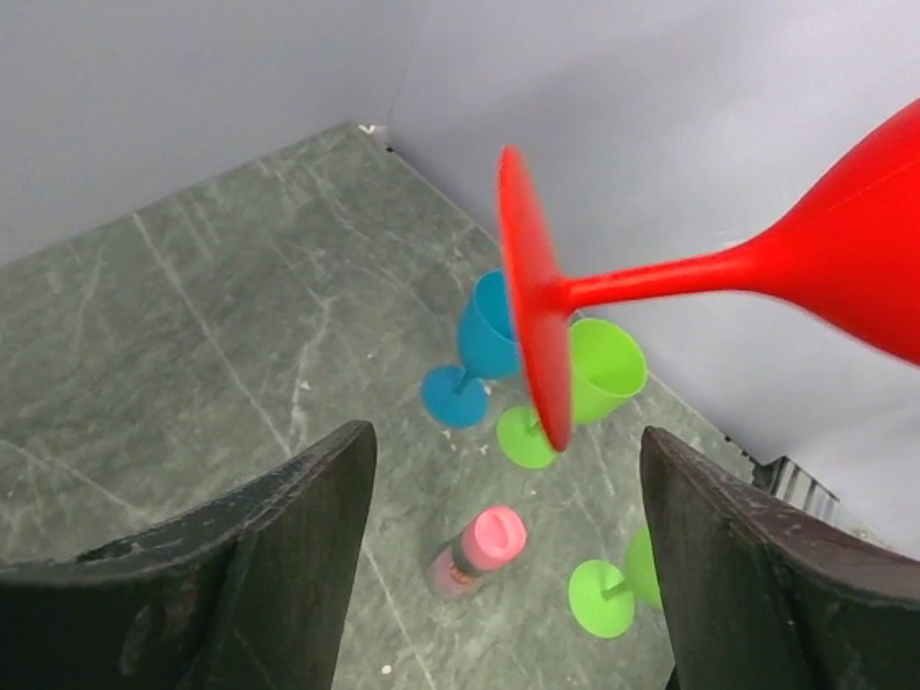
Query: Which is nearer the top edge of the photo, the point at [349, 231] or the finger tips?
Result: The point at [349, 231]
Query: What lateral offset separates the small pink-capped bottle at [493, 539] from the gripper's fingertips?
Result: Left by 1.7 centimeters
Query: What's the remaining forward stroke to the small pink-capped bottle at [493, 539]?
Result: About 11.9 centimeters
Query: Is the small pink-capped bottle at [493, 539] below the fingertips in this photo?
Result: Yes
